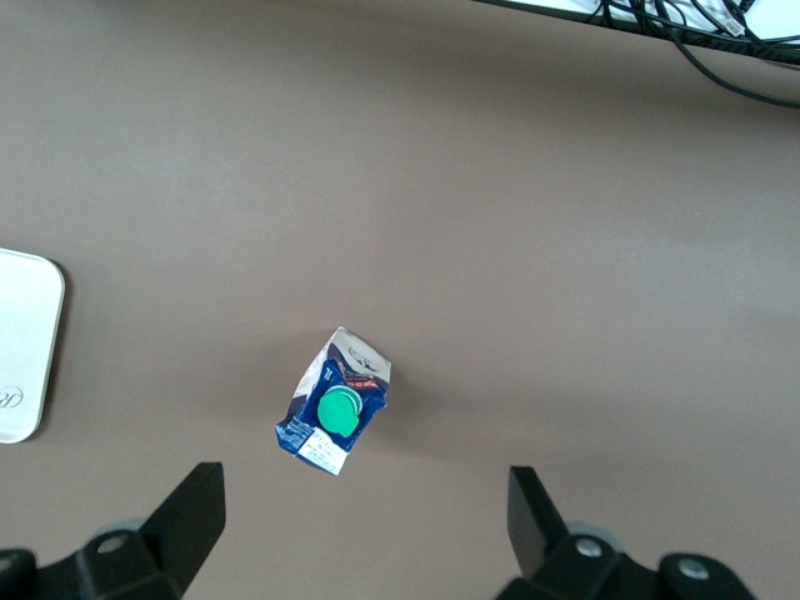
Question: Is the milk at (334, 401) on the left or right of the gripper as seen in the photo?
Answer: To grasp the milk at (334, 401), the jaws have to slide left.

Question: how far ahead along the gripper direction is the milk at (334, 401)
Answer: The approach-axis offset between the TCP and the milk at (334, 401) is 20.3 centimetres.

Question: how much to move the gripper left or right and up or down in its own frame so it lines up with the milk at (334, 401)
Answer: The alignment correction needed for the milk at (334, 401) in gripper coordinates is 4.0 centimetres to the left and 4.0 centimetres down.

